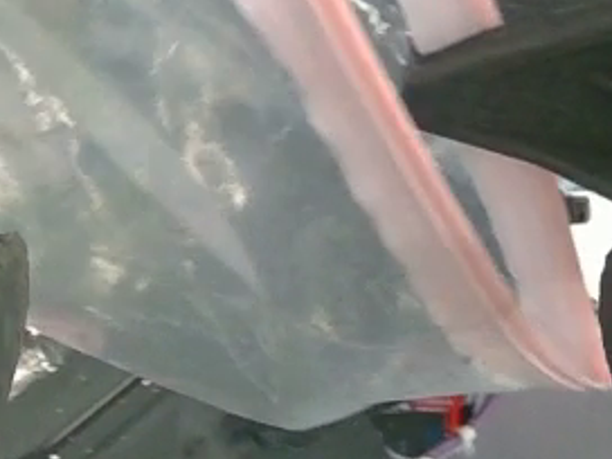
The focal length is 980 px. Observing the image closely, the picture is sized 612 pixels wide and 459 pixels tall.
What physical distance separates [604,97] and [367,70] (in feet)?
0.132

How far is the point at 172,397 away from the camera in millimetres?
479

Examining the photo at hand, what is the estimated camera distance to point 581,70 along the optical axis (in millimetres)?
159

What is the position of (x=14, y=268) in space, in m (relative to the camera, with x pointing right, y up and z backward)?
(-0.044, -0.006, -0.148)

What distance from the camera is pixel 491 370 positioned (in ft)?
0.711

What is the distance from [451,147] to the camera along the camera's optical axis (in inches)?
7.19

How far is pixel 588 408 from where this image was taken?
0.654 m

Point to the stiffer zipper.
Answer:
(289, 5)

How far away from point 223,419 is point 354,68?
0.356 meters

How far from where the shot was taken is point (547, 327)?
20.4 cm

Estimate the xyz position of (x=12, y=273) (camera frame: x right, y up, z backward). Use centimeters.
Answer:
(-4.4, -0.6, -14.8)

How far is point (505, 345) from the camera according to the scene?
0.208 m

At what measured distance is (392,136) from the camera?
172 millimetres
